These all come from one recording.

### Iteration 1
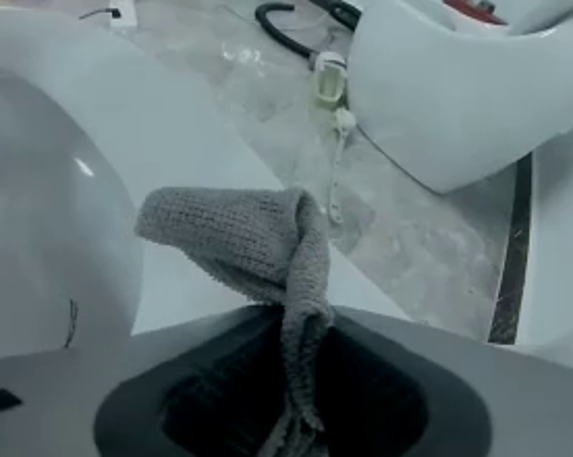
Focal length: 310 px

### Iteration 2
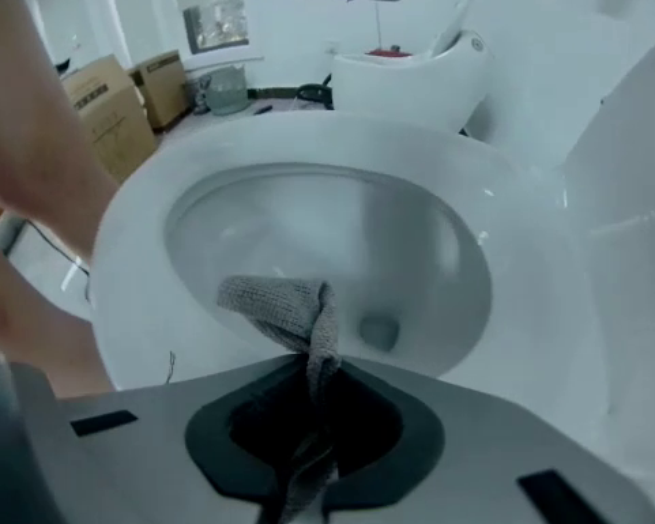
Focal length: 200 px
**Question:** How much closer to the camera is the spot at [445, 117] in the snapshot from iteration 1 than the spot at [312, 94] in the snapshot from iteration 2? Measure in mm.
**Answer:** 537

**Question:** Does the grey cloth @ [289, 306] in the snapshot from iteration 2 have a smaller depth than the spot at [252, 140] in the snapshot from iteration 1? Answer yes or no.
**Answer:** Yes.


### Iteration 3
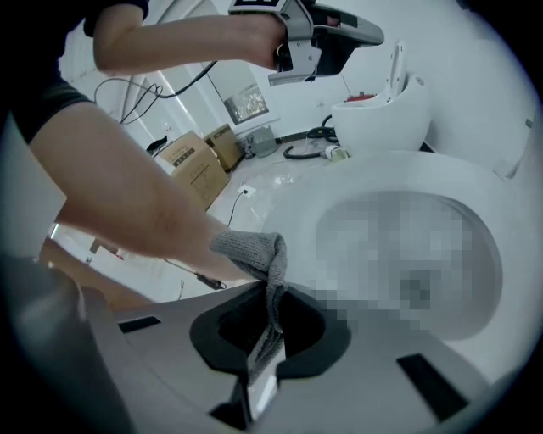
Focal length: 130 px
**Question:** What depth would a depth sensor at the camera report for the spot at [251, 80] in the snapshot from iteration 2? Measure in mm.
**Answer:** 1301


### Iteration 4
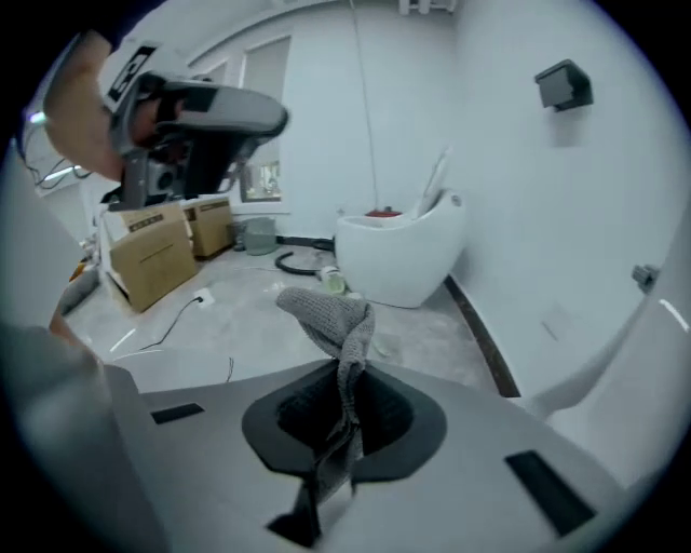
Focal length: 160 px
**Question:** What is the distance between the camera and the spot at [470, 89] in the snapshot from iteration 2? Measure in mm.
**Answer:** 535

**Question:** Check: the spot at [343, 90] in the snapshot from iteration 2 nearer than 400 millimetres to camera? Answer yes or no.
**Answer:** No.


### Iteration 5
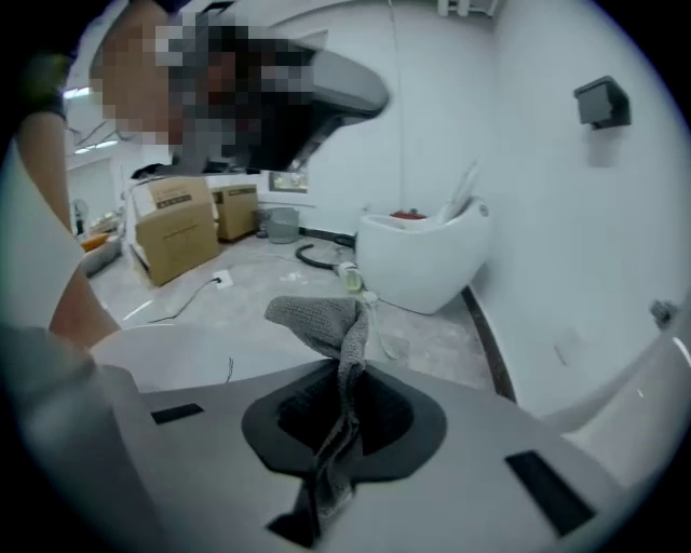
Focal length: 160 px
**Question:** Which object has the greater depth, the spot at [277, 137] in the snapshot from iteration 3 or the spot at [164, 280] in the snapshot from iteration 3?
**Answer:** spot at [277, 137] in the snapshot from iteration 3

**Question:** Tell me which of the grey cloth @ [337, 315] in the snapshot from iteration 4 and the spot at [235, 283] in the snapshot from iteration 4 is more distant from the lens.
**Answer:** spot at [235, 283] in the snapshot from iteration 4

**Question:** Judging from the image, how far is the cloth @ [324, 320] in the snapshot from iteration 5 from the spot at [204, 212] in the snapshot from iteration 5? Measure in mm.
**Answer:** 1429

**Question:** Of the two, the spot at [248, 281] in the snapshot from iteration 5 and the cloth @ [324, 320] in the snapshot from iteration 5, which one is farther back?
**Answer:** spot at [248, 281] in the snapshot from iteration 5

